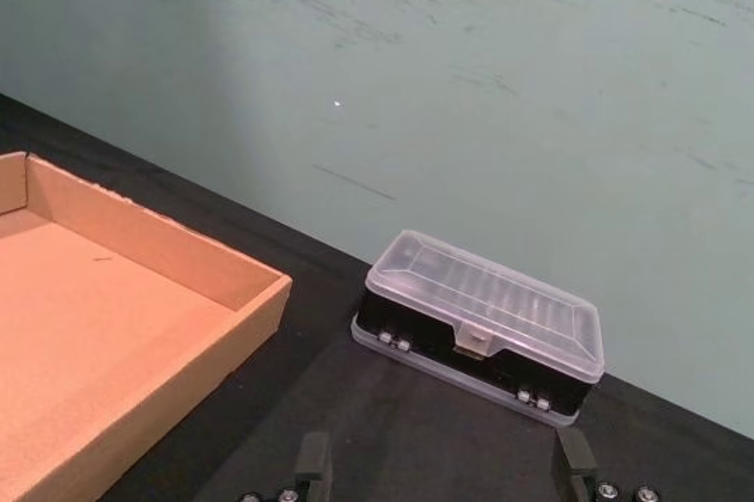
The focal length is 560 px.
physical length of the box at (x=509, y=338) (mm) ... 151
